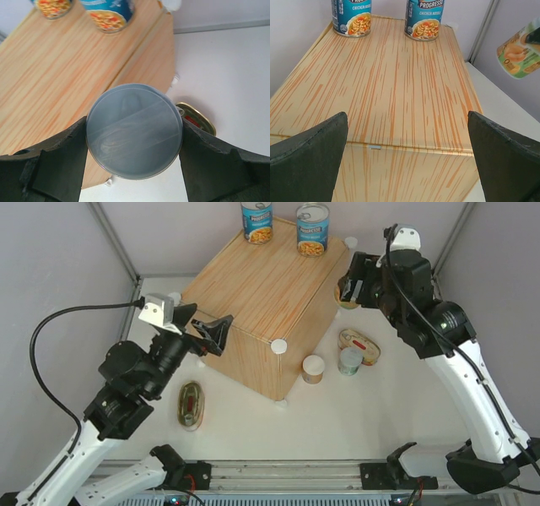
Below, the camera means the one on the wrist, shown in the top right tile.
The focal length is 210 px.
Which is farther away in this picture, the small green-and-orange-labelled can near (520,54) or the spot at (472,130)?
the small green-and-orange-labelled can near (520,54)
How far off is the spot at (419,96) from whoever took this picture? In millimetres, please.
around 324mm
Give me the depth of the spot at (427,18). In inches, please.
around 17.1in
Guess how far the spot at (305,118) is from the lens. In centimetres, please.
around 26.4cm
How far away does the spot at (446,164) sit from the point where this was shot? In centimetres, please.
around 27.1cm
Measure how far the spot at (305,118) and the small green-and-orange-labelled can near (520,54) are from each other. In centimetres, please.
around 34.3cm
